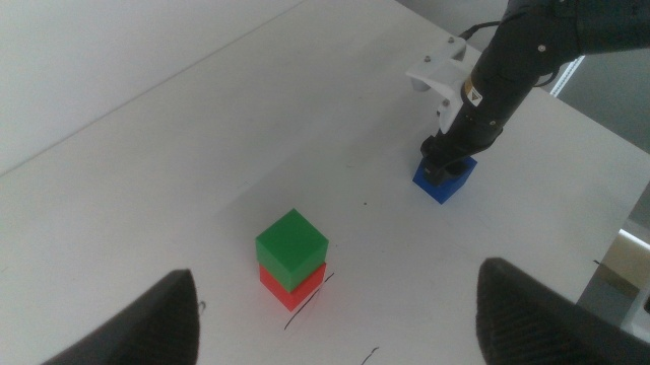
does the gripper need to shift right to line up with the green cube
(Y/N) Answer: N.
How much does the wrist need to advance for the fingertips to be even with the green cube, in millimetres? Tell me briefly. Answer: Around 275 mm to go.
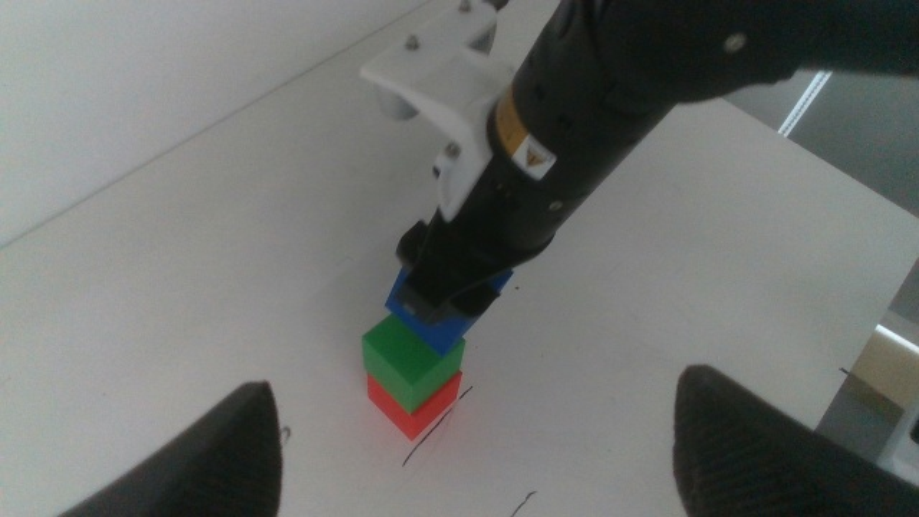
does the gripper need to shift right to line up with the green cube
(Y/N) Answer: N.
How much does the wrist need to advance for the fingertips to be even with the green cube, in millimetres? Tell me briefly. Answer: Around 263 mm to go.
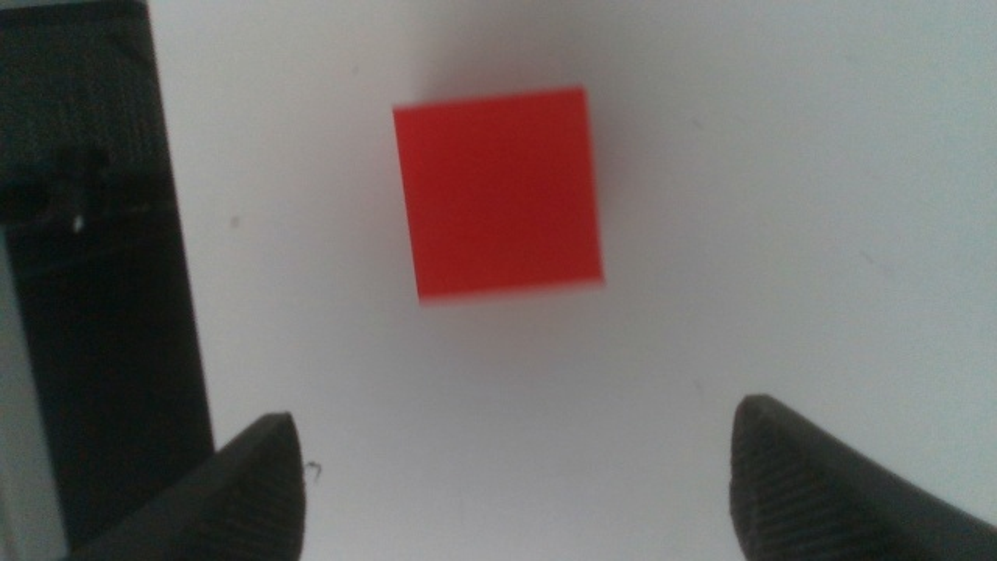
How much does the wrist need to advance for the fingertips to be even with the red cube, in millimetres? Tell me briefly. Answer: Around 71 mm to go.
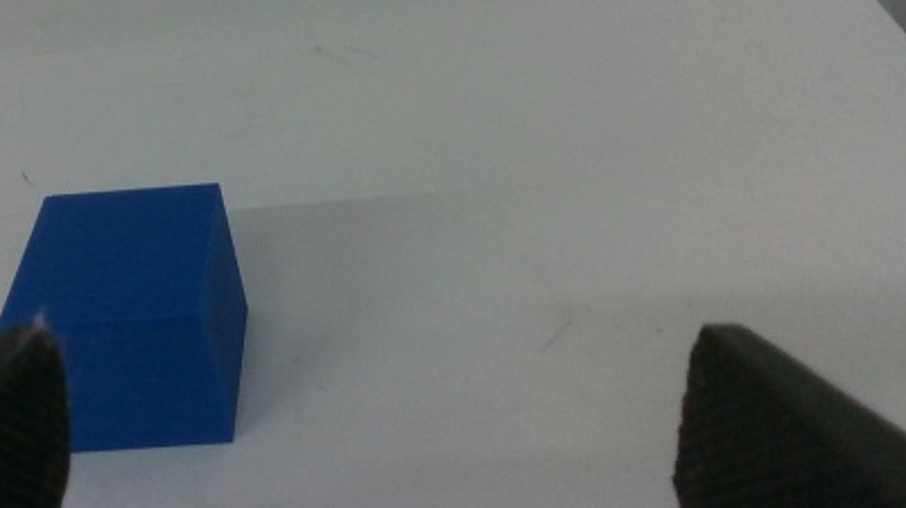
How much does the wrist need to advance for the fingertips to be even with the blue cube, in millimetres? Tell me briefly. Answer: Around 127 mm to go.
